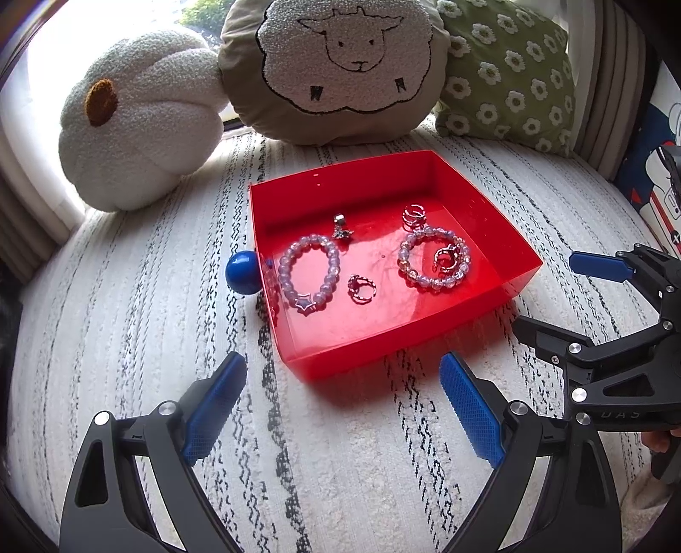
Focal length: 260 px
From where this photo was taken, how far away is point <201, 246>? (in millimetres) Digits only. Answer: 262
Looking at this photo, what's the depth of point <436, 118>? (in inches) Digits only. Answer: 15.1
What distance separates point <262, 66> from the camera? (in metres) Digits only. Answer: 0.246
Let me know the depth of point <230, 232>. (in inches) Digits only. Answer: 10.7
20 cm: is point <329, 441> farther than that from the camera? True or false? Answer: False
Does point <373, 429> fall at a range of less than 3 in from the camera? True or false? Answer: False
